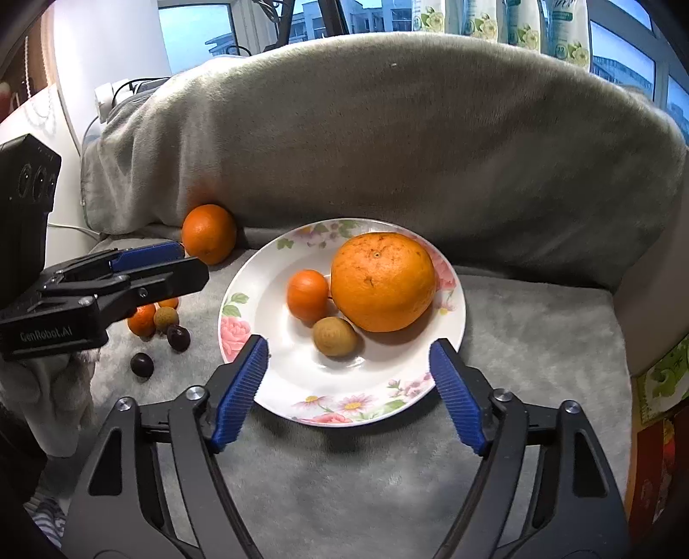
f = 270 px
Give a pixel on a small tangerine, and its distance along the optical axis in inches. (308, 296), 7.3 inches
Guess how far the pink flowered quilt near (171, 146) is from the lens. I don't see a pink flowered quilt.
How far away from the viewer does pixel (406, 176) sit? 7.4 inches
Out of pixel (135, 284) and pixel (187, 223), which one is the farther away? pixel (187, 223)
